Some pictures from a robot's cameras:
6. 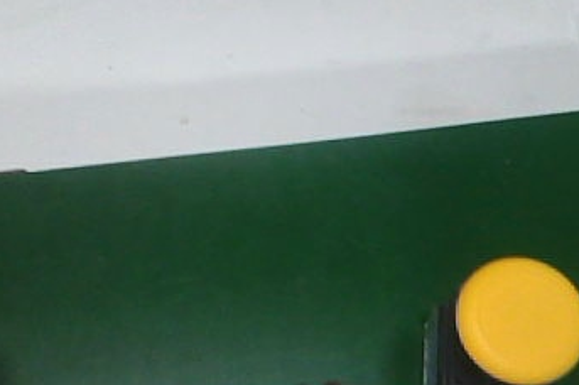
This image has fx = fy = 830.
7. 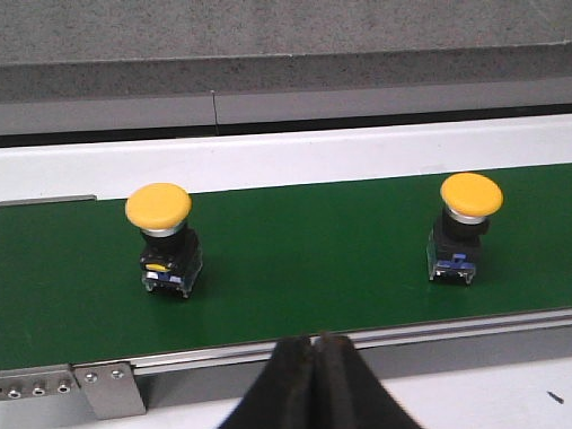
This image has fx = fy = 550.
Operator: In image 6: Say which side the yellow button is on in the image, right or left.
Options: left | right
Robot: right
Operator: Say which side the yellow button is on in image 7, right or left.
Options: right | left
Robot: left
